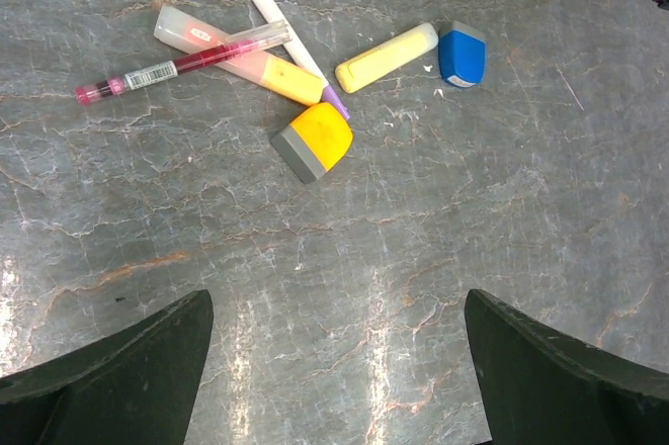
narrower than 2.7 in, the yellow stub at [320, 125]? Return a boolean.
true
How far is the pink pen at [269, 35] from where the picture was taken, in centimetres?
29.2
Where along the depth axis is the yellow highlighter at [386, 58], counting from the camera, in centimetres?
36.0
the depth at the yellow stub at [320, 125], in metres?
0.318
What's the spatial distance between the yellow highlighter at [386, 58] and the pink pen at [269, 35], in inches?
4.3
